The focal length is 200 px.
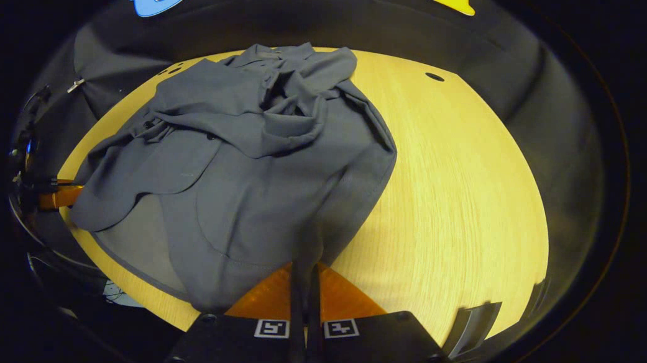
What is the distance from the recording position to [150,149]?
8.76 inches

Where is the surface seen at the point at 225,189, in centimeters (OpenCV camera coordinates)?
(-10.1, 0.9, 18.8)

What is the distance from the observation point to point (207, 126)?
0.225 meters

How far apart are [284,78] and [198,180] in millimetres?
179

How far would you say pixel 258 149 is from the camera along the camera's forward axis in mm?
217

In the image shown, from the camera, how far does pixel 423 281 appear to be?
0.468 feet

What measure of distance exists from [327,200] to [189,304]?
174mm

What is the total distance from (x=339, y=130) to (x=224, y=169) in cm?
15.0

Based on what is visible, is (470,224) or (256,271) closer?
(256,271)

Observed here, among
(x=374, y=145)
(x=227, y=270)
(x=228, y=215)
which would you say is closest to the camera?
(x=227, y=270)

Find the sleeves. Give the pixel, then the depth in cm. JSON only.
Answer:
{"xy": [252, 112], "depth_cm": 25.0}

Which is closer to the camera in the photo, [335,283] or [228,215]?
[335,283]

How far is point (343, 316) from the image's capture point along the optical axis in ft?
0.246

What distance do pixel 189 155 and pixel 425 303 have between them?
12.72 inches

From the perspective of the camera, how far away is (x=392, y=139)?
0.749ft

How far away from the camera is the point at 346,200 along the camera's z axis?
18.8 centimetres

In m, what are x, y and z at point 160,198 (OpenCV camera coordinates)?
(-0.188, 0.023, 0.176)

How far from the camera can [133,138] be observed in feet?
0.760
